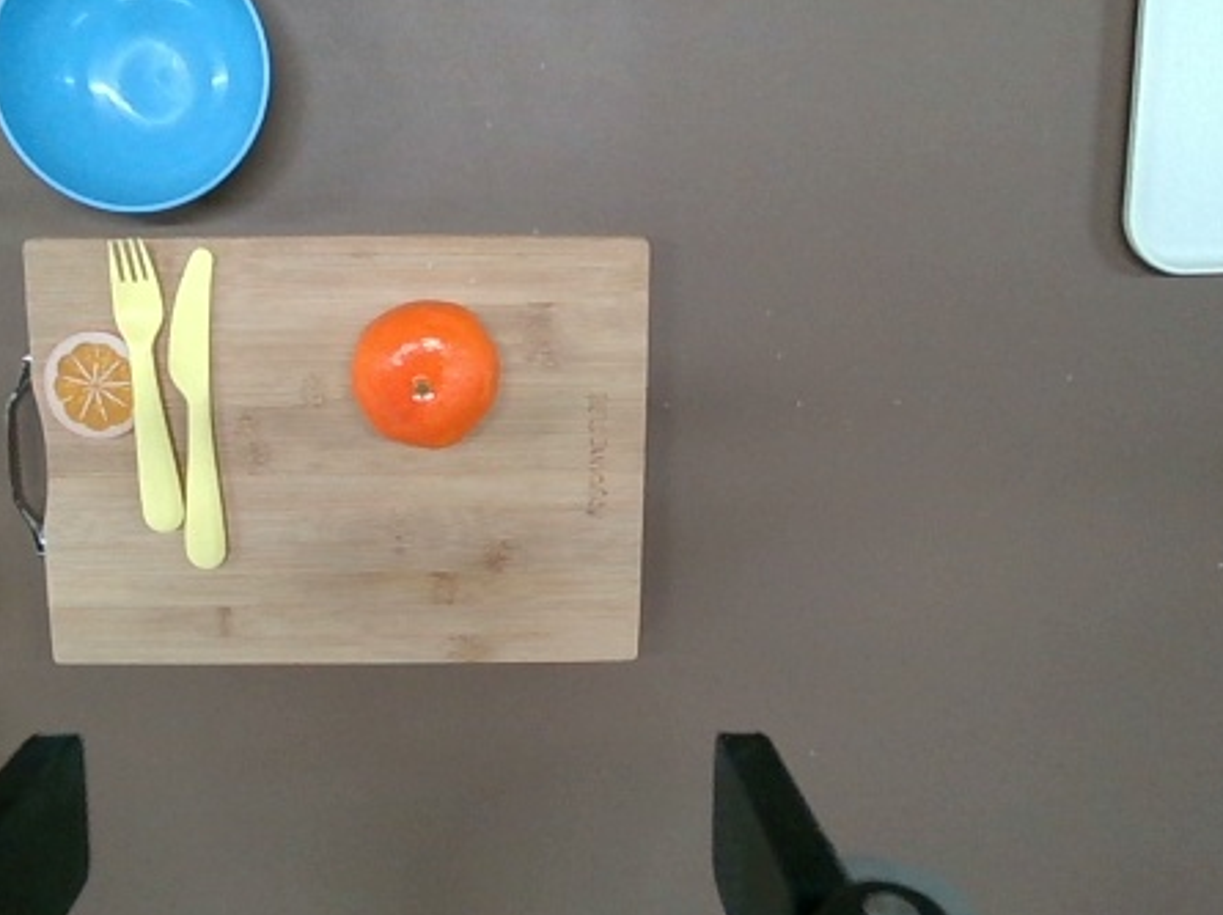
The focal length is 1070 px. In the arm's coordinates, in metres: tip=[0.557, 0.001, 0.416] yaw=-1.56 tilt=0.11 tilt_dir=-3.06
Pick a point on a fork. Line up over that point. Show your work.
Fork: pixel (136, 289)
Spot straight below the gripper: (443, 341)
Offset right in the image ≈ -0.161 m
Offset up in the image ≈ 0.022 m
Image right, in the arm's axes = (cos(yaw), sin(yaw)) = (cos(-1.56), sin(-1.56)) = (0.011, -1.000)
Image up, in the arm's axes = (-sin(yaw), cos(yaw)) = (1.000, 0.011)
Move = offset right × image right + offset up × image up = -0.161 × (0.011, -1.000) + 0.022 × (1.000, 0.011) = (0.020, 0.161) m
Goal = tip + move = (0.557, 0.001) + (0.020, 0.161) = (0.577, 0.162) m
Length of the move = √(0.020² + 0.161²) = 0.162 m
Lined up before moving (within 0.02 m)? 0.162 ≥ 0.02, so no
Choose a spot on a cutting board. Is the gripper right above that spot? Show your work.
Cutting board: pixel (490, 548)
Spot straight below the gripper: (443, 341)
Offset right in the image ≈ 0.022 m
Offset up in the image ≈ -0.125 m
Image right, in the arm's axes = (cos(yaw), sin(yaw)) = (cos(-1.56), sin(-1.56)) = (0.011, -1.000)
Image up, in the arm's axes = (-sin(yaw), cos(yaw)) = (1.000, 0.011)
Move = offset right × image right + offset up × image up = 0.022 × (0.011, -1.000) + (-0.125) × (1.000, 0.011) = (-0.125, -0.023) m
Goal = tip + move = (0.557, 0.001) + (-0.125, -0.023) = (0.432, -0.022) m
Length of the move = √((-0.125)² + (-0.023)²) = 0.127 m
Lined up (within 0.02 m)? 0.127 ≥ 0.02, so no
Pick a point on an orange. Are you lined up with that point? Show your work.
Orange: pixel (427, 355)
Spot straight below the gripper: (443, 341)
Offset right in the image ≈ -0.008 m
Offset up in the image ≈ -0.007 m
Image right, in the arm's axes = (cos(yaw), sin(yaw)) = (cos(-1.56), sin(-1.56)) = (0.011, -1.000)
Image up, in the arm's axes = (-sin(yaw), cos(yaw)) = (1.000, 0.011)
Move = offset right × image right + offset up × image up = -0.008 × (0.011, -1.000) + (-0.007) × (1.000, 0.011) = (-0.007, 0.008) m
Goal = tip + move = (0.557, 0.001) + (-0.007, 0.008) = (0.550, 0.009) m
Length of the move = √((-0.007)² + 0.008²) = 0.011 m
Lined up (within 0.02 m)? 0.011 < 0.02, so yes
